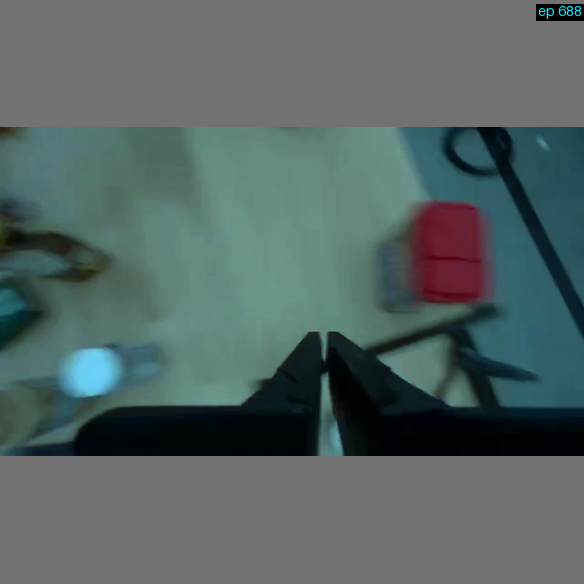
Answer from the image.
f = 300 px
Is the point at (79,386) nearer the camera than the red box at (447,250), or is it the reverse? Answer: The closer one is the red box at (447,250).
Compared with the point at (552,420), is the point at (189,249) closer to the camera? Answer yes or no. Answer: No
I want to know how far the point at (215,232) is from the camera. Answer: About 41.2 cm from the camera.
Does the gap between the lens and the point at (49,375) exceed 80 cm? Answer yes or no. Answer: No
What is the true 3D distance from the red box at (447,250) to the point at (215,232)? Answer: Just about 31.1 cm.
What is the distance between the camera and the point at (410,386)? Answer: Somewhere near 6.5 cm.
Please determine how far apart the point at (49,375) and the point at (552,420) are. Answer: Somewhere around 48.8 cm.
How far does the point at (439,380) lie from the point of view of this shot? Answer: I'd say 39.8 cm.
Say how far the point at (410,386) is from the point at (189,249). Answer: I'd say 39.0 cm.
